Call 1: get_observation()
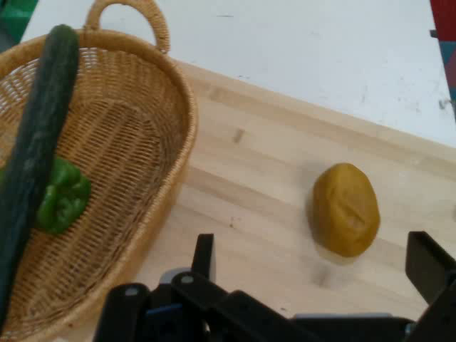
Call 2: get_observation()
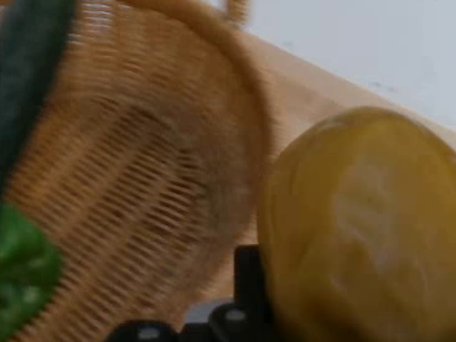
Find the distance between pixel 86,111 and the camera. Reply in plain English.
487 mm.
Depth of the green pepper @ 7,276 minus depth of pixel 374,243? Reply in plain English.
That's about 232 mm.
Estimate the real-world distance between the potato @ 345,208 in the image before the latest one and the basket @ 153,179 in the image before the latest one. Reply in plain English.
That's roughly 209 mm.
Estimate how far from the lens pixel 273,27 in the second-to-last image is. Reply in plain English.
Depth: 615 mm.
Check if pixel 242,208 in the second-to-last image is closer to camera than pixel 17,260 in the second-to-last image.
no
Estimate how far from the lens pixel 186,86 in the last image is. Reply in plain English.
The camera is 477 mm from pixel 186,86 in the last image.
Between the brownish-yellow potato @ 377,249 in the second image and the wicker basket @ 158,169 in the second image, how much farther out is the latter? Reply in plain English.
The wicker basket @ 158,169 in the second image is farther by 313 mm.
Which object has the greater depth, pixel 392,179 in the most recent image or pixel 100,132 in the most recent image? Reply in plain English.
Looks like pixel 100,132 in the most recent image.
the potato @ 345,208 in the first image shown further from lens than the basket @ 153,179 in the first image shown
no
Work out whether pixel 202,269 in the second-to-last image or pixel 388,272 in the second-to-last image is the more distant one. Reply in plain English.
It would be pixel 388,272 in the second-to-last image.
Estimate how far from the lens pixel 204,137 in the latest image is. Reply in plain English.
It's roughly 463 mm from the lens.
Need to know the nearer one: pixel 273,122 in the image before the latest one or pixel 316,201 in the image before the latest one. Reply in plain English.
Pixel 316,201 in the image before the latest one.
